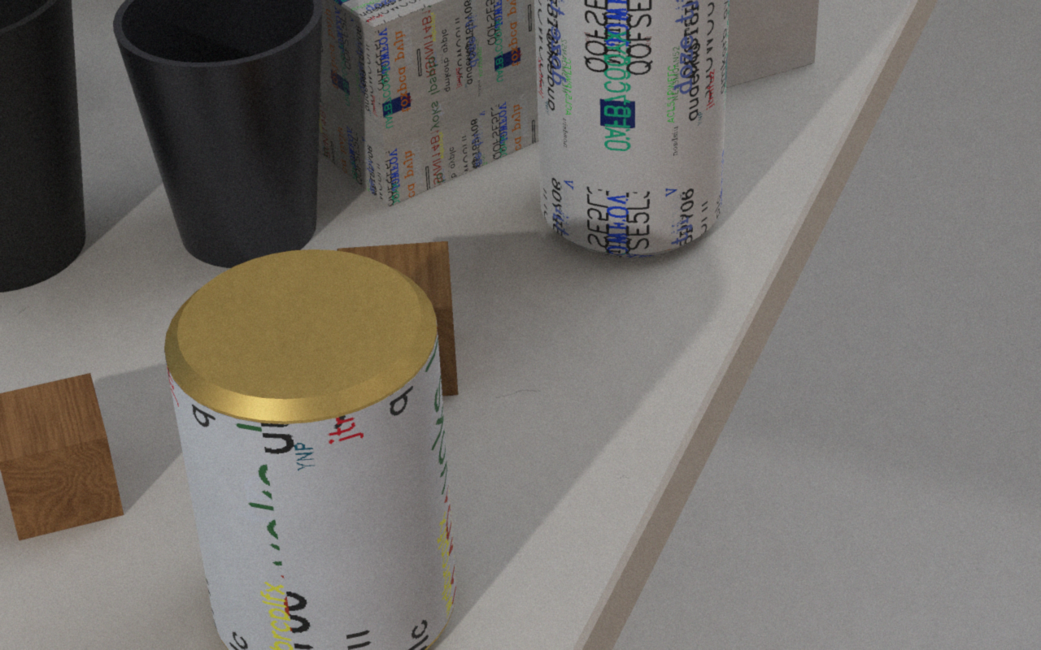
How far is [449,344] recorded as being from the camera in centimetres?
65.8

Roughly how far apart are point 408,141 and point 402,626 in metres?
0.249

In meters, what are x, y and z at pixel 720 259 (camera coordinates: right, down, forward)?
(0.075, -0.024, 0.730)

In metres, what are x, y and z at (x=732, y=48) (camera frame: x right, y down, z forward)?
(0.088, -0.116, 0.815)

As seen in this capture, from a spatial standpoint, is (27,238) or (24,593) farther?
(27,238)

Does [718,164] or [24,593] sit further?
[718,164]

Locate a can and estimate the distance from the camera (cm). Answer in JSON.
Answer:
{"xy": [316, 453], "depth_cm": 50.9}

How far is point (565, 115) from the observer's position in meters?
0.699

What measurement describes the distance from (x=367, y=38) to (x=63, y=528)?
0.708 ft

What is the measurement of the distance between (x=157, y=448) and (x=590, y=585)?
0.522ft

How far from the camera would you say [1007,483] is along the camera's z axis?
200.9 centimetres

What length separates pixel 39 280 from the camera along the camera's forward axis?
2.399 ft

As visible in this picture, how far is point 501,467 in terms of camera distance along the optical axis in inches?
25.30

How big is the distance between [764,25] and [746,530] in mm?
1205

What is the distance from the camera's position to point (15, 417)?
0.618m

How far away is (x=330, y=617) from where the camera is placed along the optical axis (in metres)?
0.547

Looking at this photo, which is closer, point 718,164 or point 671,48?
point 671,48

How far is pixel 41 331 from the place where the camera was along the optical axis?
0.709 metres

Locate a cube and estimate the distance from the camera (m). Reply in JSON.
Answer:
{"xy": [56, 457], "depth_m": 0.608}
